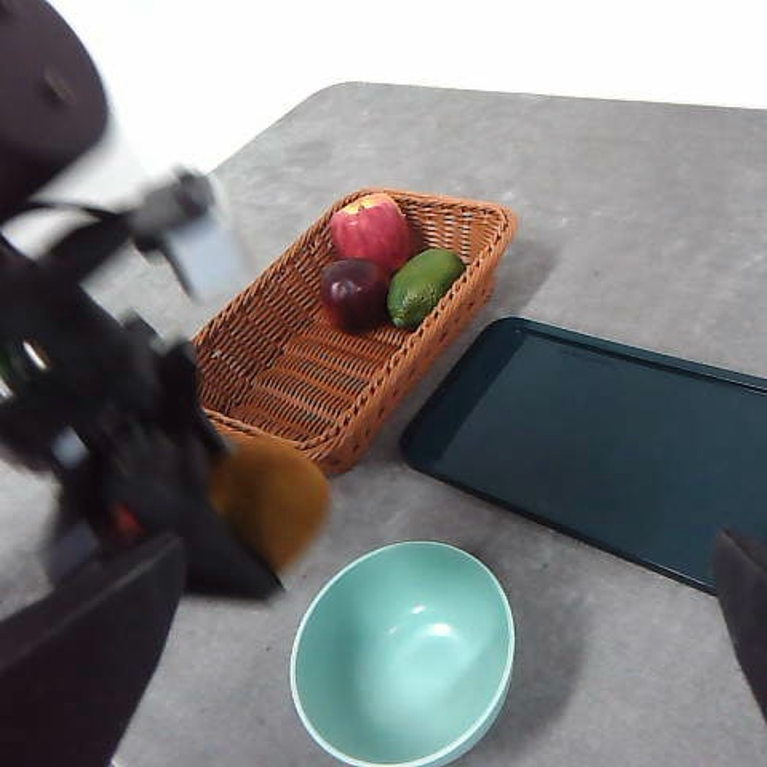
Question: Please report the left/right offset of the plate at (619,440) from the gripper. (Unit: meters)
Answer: right by 0.118 meters

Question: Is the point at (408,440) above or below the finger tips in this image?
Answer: above

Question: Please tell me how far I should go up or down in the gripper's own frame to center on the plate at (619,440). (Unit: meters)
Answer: down by 0.145 meters

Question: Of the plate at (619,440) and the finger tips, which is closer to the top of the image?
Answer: the plate at (619,440)

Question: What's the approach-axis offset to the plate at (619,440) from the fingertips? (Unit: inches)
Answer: 13.5 inches

